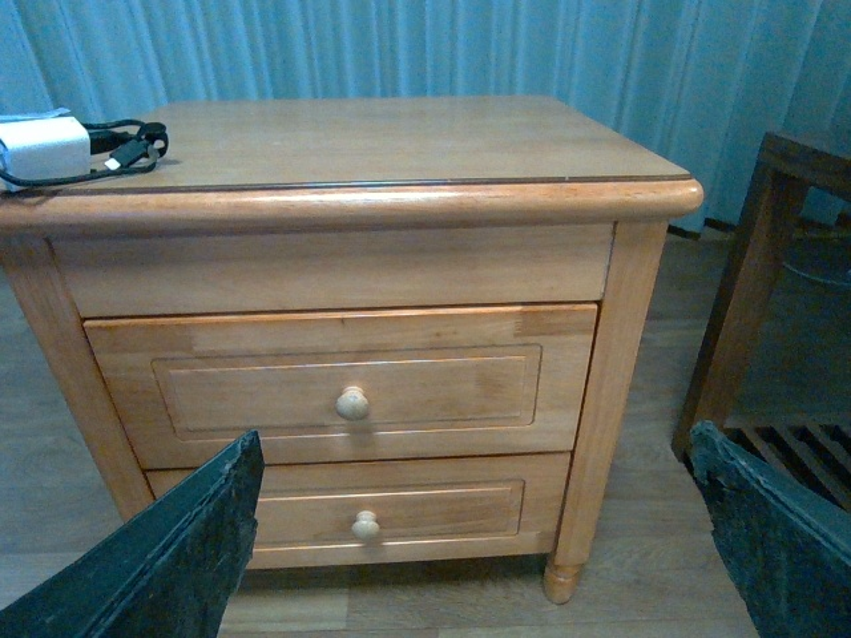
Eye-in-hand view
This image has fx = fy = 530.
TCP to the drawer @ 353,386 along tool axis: 26 cm.
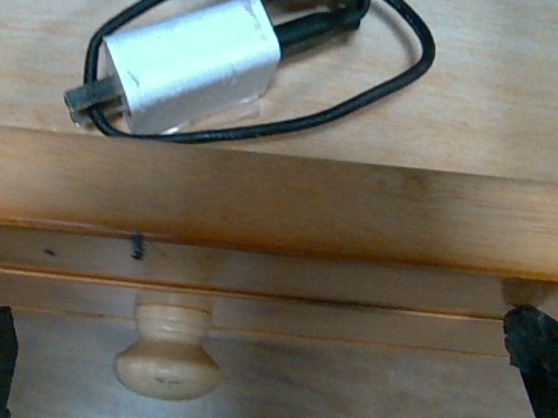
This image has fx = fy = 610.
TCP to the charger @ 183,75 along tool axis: 8 cm.
